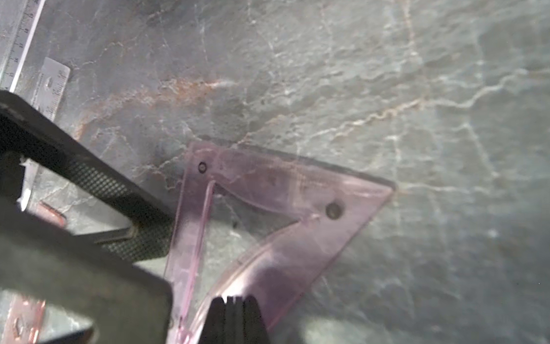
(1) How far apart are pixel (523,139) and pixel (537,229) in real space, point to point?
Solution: Somewhere around 1.8 centimetres.
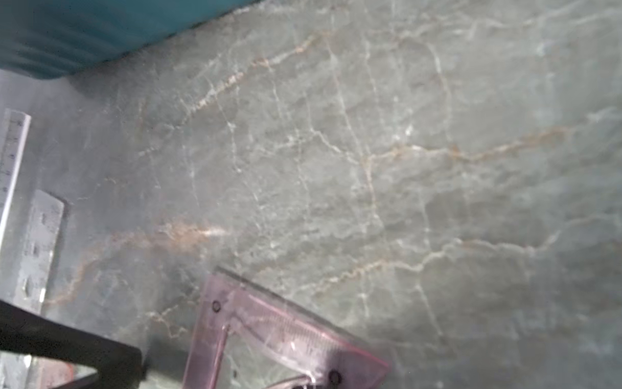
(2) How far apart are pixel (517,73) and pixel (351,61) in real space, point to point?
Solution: Somewhere around 4.6 centimetres.
